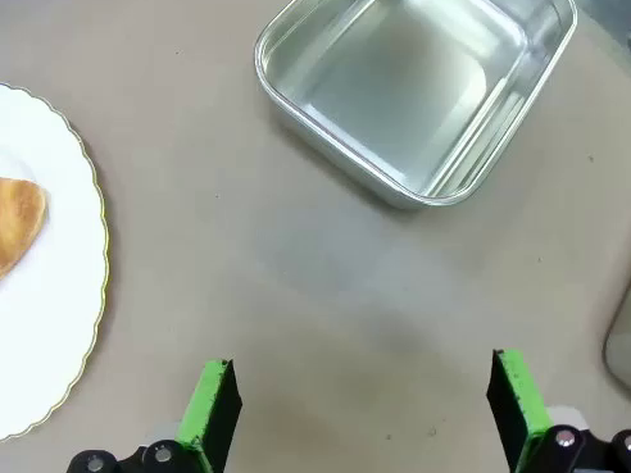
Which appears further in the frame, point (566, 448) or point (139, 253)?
point (139, 253)

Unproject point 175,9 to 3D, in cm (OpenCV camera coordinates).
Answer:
(-9.2, -14.6, 26.5)

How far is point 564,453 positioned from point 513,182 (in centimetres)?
21.5

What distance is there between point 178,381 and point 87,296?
67 millimetres

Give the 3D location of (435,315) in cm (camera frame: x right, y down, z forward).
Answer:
(6.8, 4.5, 25.3)

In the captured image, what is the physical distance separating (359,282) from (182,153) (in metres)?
0.124

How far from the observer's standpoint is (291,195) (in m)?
0.255

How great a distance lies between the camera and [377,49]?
0.884 feet

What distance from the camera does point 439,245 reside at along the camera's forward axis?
0.848 feet

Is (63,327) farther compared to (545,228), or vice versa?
(545,228)

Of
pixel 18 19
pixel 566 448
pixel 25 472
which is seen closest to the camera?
pixel 566 448

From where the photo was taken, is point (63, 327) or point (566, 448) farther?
point (63, 327)

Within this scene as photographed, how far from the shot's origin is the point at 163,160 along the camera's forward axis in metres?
0.252

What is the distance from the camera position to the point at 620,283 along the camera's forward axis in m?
0.265

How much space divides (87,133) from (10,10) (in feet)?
0.441

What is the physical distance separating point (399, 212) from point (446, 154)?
4.5 cm

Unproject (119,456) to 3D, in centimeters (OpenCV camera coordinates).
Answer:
(-11.4, 12.6, 22.8)

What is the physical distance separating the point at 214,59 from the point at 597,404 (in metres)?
0.332

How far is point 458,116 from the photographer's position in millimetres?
267

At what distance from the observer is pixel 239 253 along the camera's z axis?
0.816 feet

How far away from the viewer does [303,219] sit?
25.4 cm

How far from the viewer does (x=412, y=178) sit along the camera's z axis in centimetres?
25.8

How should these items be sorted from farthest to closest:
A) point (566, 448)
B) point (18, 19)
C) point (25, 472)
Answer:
1. point (18, 19)
2. point (25, 472)
3. point (566, 448)
